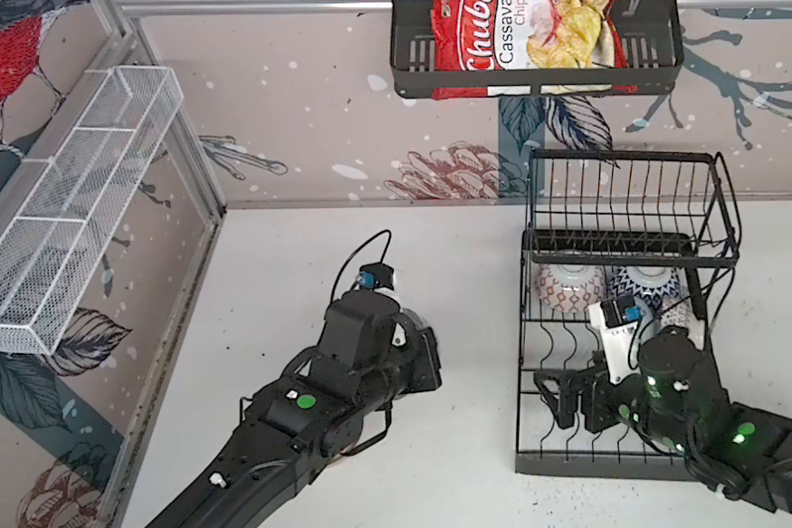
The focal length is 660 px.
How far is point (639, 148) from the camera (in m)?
1.195
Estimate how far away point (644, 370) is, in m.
0.621
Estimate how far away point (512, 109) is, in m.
1.133
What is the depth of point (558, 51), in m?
0.897
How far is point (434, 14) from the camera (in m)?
0.892
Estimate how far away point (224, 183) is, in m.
1.237
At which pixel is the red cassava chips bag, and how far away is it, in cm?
(485, 17), 88.3 cm
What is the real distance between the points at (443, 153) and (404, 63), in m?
0.273
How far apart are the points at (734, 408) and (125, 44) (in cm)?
95.6
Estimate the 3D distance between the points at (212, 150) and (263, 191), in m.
0.119
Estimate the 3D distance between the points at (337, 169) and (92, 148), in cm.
42.9
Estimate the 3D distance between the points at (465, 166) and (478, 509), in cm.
61.7
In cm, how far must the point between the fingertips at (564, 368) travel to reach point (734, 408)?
22.4
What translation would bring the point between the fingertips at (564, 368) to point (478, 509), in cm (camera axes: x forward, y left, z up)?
5.3, 10.8, -19.5
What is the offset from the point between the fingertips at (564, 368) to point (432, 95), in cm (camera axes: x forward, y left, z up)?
9.8, 17.3, 36.3
